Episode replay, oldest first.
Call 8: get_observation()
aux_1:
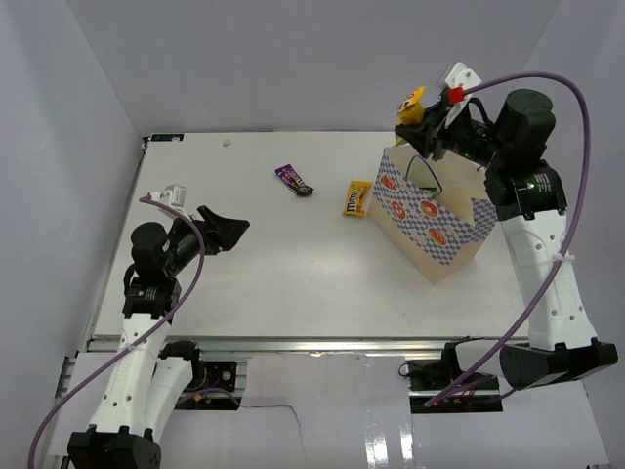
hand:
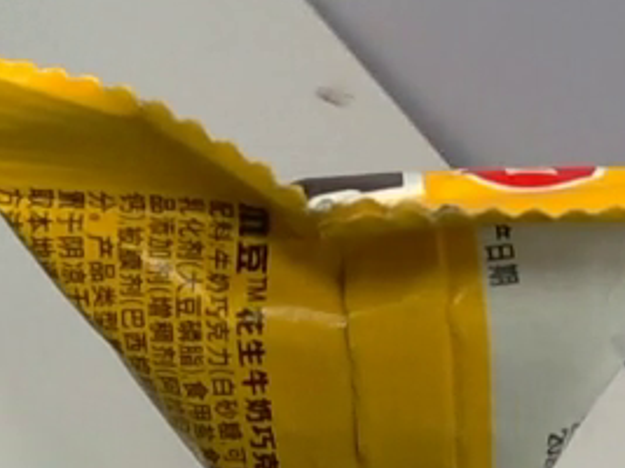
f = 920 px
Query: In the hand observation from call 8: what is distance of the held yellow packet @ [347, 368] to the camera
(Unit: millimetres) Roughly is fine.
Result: Depth: 78 millimetres.
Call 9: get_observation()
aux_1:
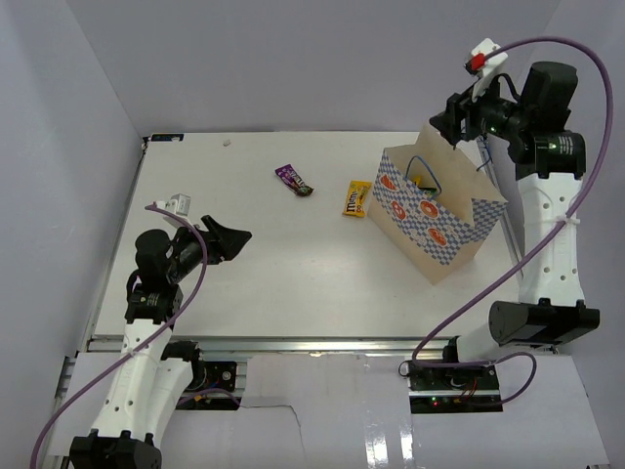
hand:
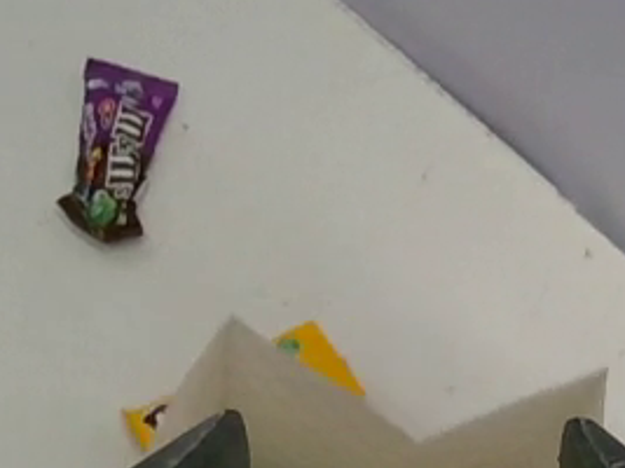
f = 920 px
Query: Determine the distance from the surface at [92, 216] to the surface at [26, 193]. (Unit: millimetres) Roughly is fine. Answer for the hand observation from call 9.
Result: About 56 millimetres.
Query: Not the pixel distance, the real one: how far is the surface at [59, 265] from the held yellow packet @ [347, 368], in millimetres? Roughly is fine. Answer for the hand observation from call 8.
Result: It comes to 25 millimetres.
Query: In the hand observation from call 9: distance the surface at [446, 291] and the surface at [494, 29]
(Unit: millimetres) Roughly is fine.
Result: Around 188 millimetres, point to point.
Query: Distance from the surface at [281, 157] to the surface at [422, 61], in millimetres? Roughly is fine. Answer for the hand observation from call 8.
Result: They're about 157 millimetres apart.
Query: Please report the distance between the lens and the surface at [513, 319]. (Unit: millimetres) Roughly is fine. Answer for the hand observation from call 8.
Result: 77 millimetres, roughly.
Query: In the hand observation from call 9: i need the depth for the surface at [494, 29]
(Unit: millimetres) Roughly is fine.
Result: It's about 653 millimetres away.
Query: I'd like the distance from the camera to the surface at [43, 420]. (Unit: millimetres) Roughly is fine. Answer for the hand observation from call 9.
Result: It's about 569 millimetres away.
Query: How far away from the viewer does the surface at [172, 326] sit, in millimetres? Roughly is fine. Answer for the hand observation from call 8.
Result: 78 millimetres from the camera.
